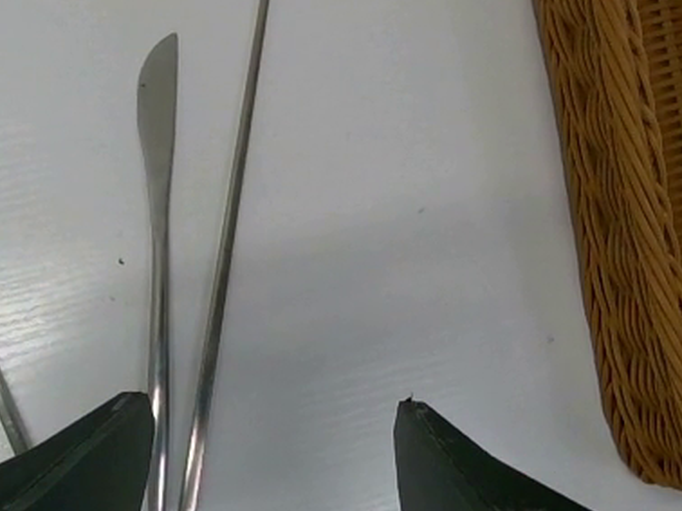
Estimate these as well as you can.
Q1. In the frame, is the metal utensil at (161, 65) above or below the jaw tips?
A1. above

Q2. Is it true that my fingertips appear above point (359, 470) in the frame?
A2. yes

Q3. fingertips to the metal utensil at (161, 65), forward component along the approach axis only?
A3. around 0.175 metres

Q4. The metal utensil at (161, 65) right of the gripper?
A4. no

